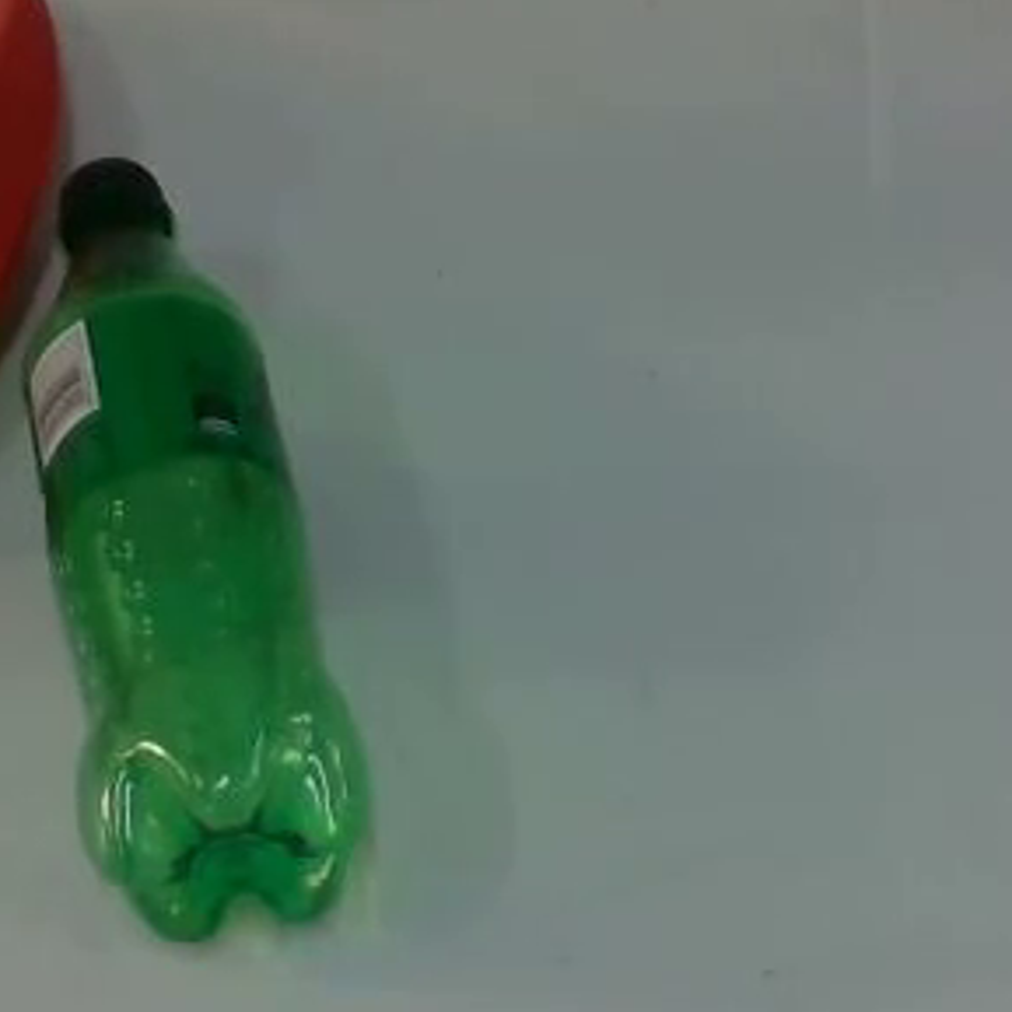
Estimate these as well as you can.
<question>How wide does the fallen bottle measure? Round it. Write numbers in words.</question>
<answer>Six centimetres.</answer>
